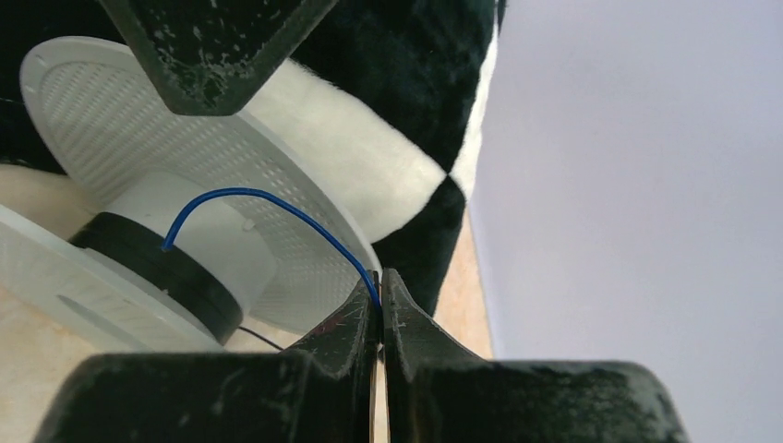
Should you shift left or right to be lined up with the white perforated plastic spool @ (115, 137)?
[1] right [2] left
[2] left
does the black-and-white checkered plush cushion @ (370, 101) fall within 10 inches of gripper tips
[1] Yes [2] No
[1] Yes
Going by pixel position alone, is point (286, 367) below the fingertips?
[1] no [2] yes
[2] yes
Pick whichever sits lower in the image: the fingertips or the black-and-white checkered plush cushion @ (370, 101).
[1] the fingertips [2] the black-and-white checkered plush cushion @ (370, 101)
[1] the fingertips
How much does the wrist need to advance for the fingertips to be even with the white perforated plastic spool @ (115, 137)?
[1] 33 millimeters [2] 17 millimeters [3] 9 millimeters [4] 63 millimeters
[4] 63 millimeters
